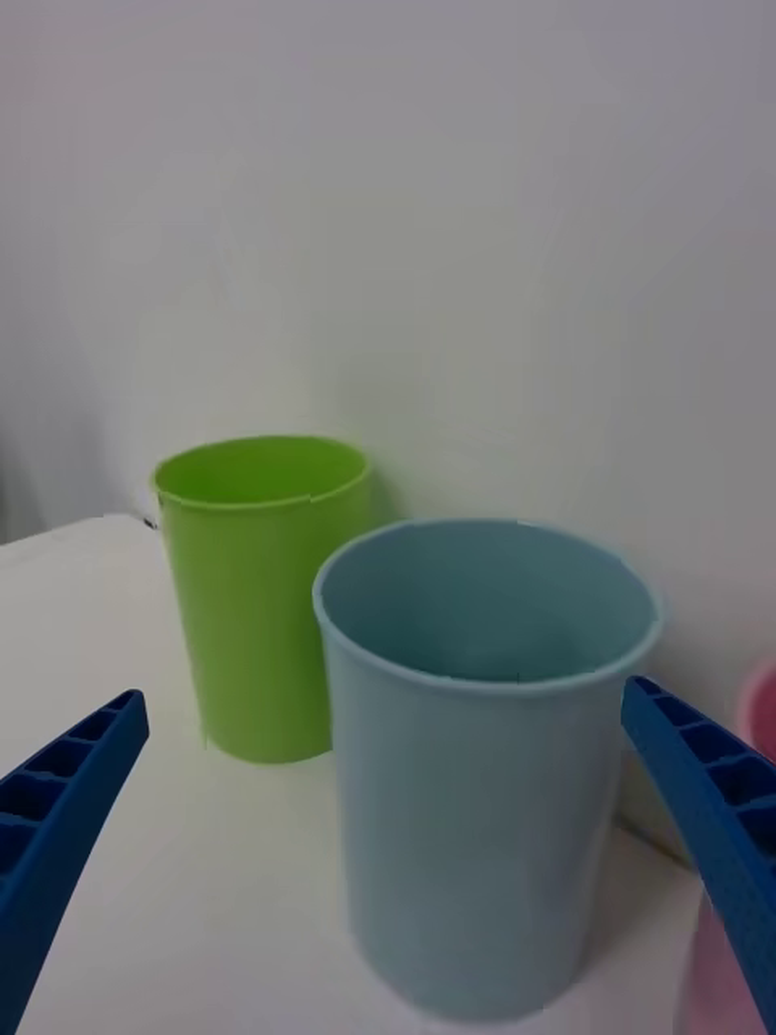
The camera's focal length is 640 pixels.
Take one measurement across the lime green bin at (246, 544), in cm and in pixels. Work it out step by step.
Real span ~ 26.5 cm
Edges: (254, 439), (317, 753)
Apparent span = sqrt((317 - 254)**2 + (753 - 439)**2) = 320 px
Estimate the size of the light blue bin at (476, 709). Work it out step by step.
Real span ~ 26.2 cm
Edges: (394, 985), (508, 521)
Apparent span = sqrt((508 - 394)**2 + (985 - 521)**2) = 478 px
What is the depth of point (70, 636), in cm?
67.7
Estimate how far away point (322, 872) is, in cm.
41.4
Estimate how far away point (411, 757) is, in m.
0.264
